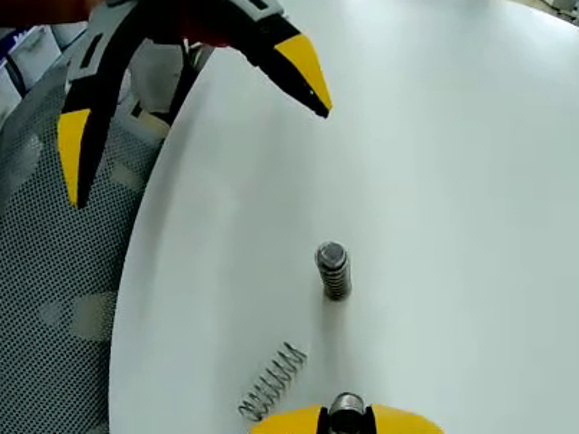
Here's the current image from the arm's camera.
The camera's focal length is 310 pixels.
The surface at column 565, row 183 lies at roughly 190 mm from the camera.
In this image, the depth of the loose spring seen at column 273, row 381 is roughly 165 mm.
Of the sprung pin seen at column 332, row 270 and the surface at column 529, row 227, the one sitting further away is the surface at column 529, row 227.
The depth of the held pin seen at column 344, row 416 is 96 mm.
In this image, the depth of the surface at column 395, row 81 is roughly 279 mm.
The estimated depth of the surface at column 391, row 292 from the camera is 178 mm.
